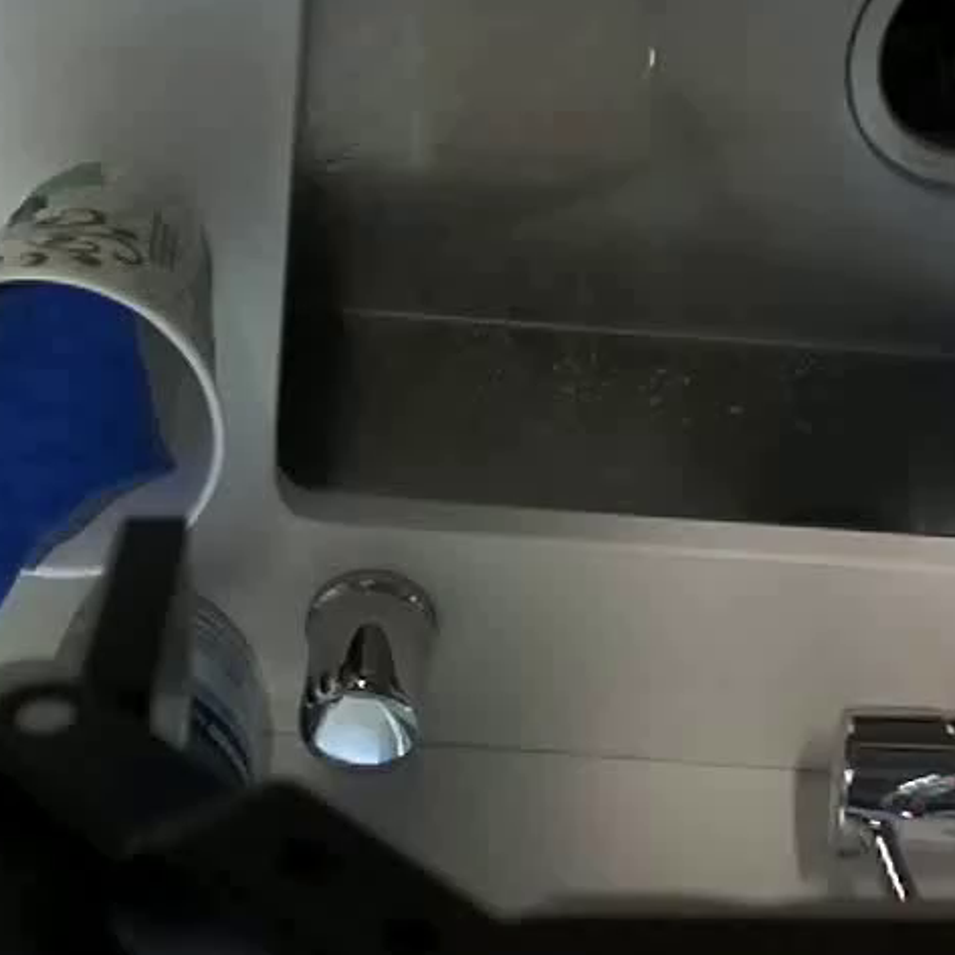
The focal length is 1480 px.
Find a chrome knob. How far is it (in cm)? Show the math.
Position in the image: (370, 622)
Endpoints: (361, 768), (375, 573)
Size in pixels = √((375 - 361)² + (768 - 573)²) = 196 px
Actual size ≈ 7.0 cm
Distance = focal length × actual size / size in pixels = 1480 × 7.0 / 196 = 52.9 cm
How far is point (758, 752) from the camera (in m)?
0.558
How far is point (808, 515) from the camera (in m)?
0.530
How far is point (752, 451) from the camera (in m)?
0.575
